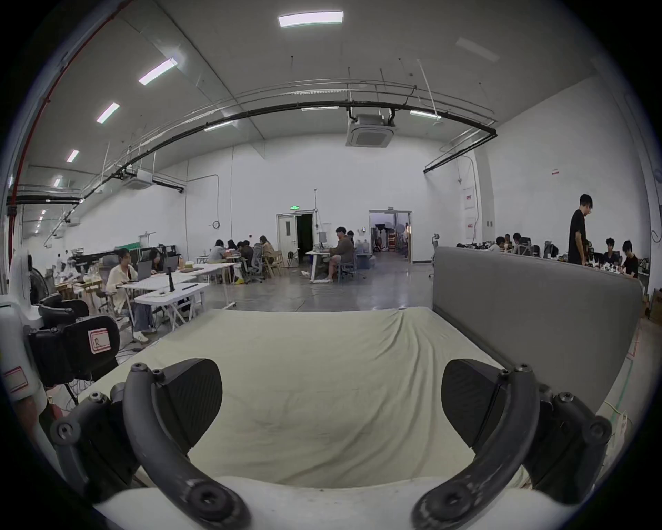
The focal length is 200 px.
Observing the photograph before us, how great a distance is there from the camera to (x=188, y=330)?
1.146 m

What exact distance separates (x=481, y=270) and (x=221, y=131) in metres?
8.298

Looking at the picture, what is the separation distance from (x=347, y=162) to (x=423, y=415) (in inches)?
309.37

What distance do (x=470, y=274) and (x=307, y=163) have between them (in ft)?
24.354

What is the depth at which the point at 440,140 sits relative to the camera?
6.456 metres

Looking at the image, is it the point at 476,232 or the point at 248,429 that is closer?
the point at 248,429

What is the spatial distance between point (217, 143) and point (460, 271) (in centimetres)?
913.1

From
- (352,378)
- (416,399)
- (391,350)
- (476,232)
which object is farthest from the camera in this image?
(476,232)

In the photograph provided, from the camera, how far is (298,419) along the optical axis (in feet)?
1.743

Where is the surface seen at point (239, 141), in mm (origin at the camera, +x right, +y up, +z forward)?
(-3811, 5136, 6564)

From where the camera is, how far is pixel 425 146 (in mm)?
6632

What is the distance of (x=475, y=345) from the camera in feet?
2.792

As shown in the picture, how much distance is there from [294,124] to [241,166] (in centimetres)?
281.7

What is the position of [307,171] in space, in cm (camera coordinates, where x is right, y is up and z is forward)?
(-89.4, 362.8, 700.2)

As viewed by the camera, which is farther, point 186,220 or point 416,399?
point 186,220

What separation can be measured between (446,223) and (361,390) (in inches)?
324.01

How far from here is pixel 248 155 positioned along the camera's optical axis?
271.88 inches

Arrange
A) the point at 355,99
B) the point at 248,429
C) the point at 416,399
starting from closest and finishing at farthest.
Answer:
the point at 248,429
the point at 416,399
the point at 355,99

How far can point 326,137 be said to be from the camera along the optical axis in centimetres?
677.0

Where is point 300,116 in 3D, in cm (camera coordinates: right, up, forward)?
(-103.1, 506.1, 536.9)

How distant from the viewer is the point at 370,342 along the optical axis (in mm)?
1050

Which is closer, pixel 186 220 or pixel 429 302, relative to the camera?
pixel 429 302

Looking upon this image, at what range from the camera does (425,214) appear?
7.101m
